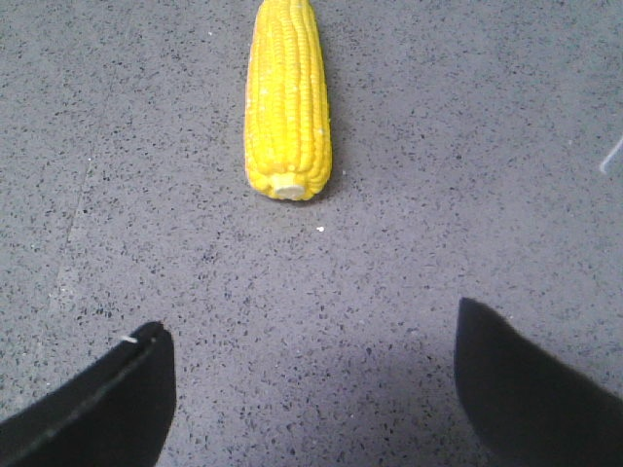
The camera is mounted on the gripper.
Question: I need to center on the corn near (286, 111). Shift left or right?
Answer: left

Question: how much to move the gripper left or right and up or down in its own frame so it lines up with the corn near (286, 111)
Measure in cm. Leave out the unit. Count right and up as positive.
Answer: [-2, 3]

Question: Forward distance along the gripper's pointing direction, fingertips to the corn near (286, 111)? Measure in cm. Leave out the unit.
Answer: 18

